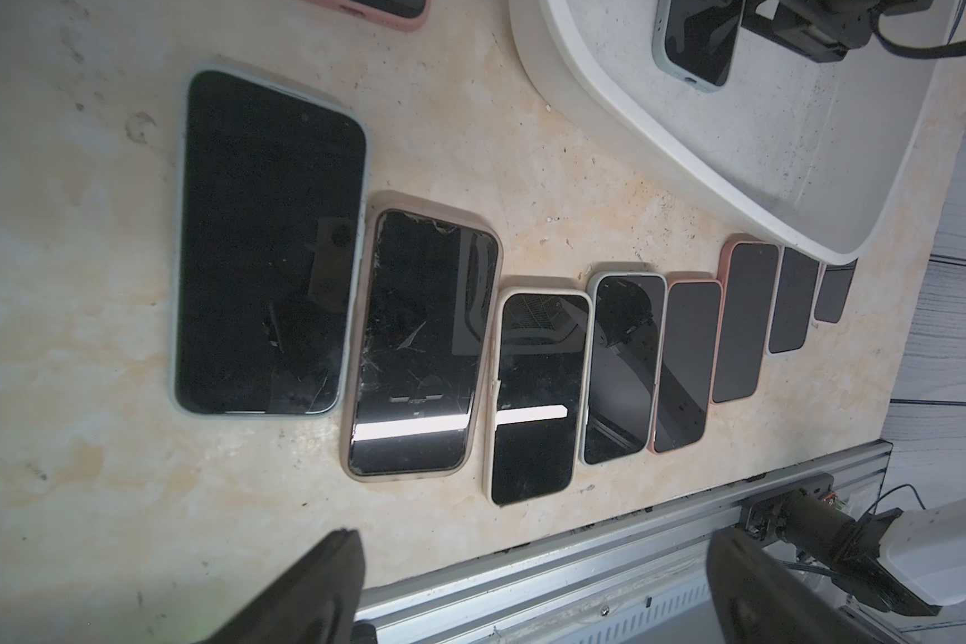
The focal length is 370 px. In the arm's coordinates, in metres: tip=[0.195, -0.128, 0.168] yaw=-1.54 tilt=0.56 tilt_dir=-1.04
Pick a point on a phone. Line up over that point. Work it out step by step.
Phone: pixel (699, 39)
Where the gripper would land: (401, 367)
Offset right in the picture ≈ 0.213 m
Offset up in the picture ≈ 0.199 m
Picture right, in the arm's axes = (cos(yaw), sin(yaw)) = (cos(-1.54), sin(-1.54)) = (0.031, -1.000)
Picture up, in the arm's axes = (-sin(yaw), cos(yaw)) = (1.000, 0.031)
Move = offset right × picture right + offset up × picture up = 0.213 × (0.031, -1.000) + 0.199 × (1.000, 0.031) = (0.206, -0.207) m
Goal = tip + move = (0.195, -0.128) + (0.206, -0.207) = (0.401, -0.335) m
Distance to move = √(0.206² + (-0.207)²) = 0.292 m
Lined up before the move (within 0.02 m)? 0.292 ≥ 0.02, so no
